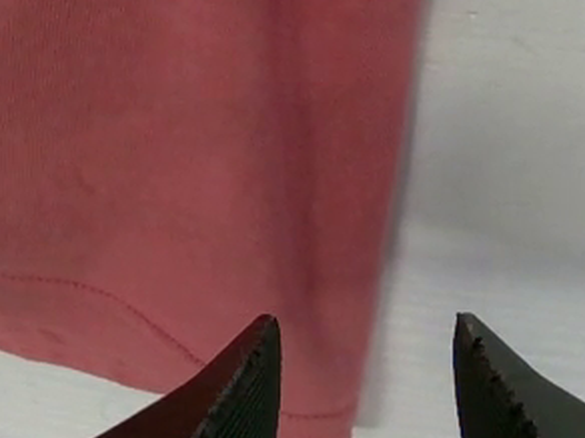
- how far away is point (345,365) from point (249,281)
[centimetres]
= 3.5
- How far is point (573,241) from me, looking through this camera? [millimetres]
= 168
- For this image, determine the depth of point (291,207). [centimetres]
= 17.5
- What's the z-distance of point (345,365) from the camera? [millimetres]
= 198
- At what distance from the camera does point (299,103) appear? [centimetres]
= 16.5
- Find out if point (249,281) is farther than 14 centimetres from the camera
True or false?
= true
